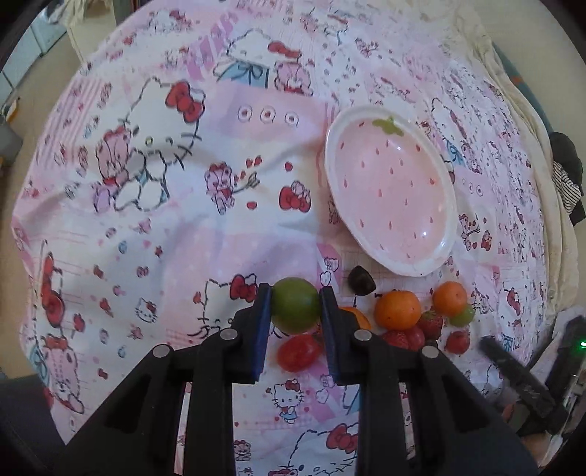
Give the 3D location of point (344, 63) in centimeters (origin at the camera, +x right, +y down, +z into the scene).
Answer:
(6.9, -24.1, 24.4)

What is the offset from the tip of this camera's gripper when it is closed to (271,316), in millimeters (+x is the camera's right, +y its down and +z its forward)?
(-12, 11, -11)

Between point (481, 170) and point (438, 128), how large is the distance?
0.111m

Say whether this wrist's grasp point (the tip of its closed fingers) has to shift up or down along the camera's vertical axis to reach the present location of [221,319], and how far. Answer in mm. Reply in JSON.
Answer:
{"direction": "down", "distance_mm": 27}

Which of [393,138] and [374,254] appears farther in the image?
[393,138]

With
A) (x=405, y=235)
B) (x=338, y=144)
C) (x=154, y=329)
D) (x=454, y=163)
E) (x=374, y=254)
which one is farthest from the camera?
(x=454, y=163)

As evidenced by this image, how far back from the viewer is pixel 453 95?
1.057ft

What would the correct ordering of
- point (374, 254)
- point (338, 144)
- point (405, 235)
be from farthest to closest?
1. point (405, 235)
2. point (338, 144)
3. point (374, 254)

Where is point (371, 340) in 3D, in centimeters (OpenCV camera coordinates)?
(2.8, 3.8, 7.2)

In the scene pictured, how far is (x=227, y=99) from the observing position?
6.91 inches

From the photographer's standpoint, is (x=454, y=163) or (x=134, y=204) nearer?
(x=134, y=204)

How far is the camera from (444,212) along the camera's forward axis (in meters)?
0.244

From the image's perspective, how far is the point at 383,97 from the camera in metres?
0.246

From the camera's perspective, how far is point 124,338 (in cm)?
12.1

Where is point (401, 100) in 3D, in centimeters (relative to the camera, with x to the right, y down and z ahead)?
(15.7, -19.8, 26.2)

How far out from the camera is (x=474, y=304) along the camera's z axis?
0.740 feet

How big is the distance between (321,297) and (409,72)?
1.395 feet

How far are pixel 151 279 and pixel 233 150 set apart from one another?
128mm

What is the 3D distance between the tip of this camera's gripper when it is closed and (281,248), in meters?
0.051

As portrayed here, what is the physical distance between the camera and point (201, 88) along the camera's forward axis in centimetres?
16.4

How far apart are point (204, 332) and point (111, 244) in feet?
0.306

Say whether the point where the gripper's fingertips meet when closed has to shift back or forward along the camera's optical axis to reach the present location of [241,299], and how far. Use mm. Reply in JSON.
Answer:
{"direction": "forward", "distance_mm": 28}

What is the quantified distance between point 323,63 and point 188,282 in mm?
294

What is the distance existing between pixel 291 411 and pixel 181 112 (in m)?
0.261

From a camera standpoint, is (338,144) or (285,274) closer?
(285,274)

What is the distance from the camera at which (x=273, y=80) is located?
0.625ft

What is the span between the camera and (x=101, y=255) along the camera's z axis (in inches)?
4.42
